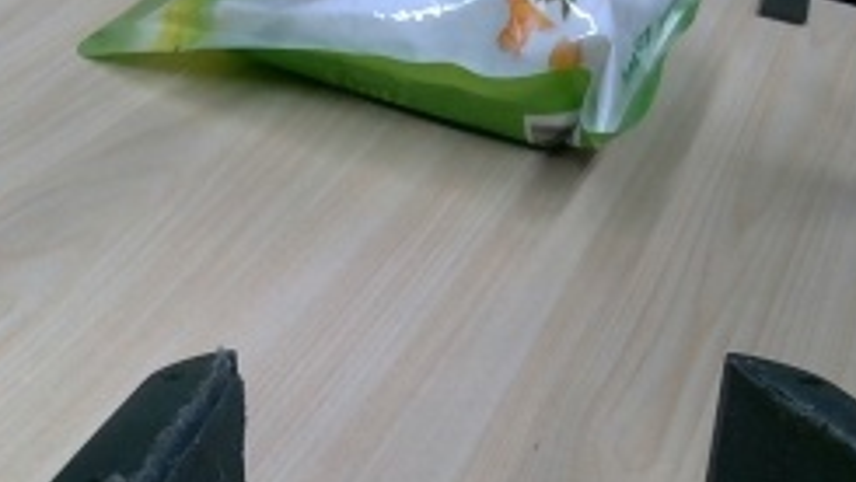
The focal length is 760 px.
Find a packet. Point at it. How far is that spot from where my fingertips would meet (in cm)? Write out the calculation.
Where the fingertips would meet: at (477, 406), depth ≈ 11.4 cm
Packet: at (508, 33), depth ≈ 22.9 cm
Forward = object depth - fingertip depth = 22.9 - 11.4 = 11.5 cm
Right of the fingertips ≈ 1.9 cm
Down from the fingertips ≈ -10.6 cm
Distance = √(forward² + right² + down²) = √(11.5² + 1.9² + (-10.6)²) = 15.8 cm
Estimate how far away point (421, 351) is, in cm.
19.9
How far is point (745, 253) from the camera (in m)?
0.233
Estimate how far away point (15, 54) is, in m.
0.278
